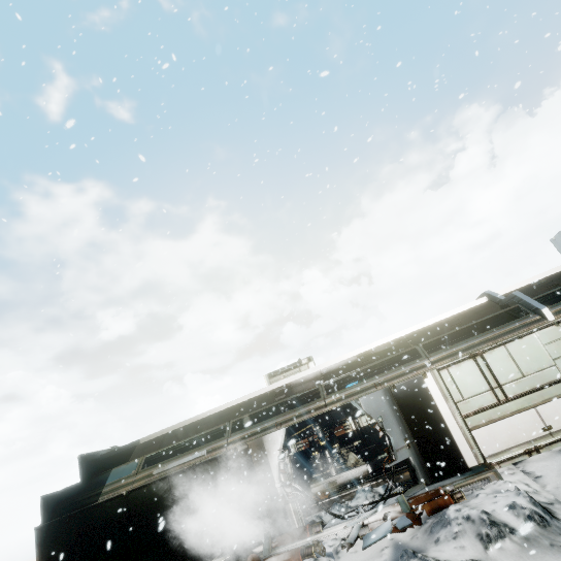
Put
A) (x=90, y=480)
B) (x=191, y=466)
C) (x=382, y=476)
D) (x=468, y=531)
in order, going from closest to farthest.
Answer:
(x=468, y=531), (x=191, y=466), (x=90, y=480), (x=382, y=476)

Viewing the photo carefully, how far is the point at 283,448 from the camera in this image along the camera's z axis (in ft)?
33.9

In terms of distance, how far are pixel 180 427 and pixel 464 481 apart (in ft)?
35.4

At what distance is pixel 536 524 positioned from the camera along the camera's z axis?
554 centimetres

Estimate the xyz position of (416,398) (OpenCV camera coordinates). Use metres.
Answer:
(4.09, 3.59, 9.69)

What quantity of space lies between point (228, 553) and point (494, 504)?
23.6ft

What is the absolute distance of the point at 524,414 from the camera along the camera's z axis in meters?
8.74

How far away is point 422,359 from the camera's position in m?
10.5

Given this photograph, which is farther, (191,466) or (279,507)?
(191,466)

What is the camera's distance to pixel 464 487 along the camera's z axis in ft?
26.2

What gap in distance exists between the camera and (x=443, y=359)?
10.1 m

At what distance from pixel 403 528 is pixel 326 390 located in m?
8.73

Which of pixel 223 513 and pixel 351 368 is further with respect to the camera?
pixel 351 368

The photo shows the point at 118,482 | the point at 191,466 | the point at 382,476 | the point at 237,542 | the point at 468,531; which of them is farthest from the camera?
the point at 382,476

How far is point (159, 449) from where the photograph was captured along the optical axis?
13.2 m

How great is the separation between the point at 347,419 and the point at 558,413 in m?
10.5

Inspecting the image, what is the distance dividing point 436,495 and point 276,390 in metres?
6.90

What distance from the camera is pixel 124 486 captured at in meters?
11.4

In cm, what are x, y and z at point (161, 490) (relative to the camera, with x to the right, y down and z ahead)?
(-383, 683, 1059)

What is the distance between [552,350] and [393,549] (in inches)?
270

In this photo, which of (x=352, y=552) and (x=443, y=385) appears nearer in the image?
(x=352, y=552)

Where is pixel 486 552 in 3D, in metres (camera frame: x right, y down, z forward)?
(3.50, 4.63, 5.36)

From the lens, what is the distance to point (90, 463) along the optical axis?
46.8 feet
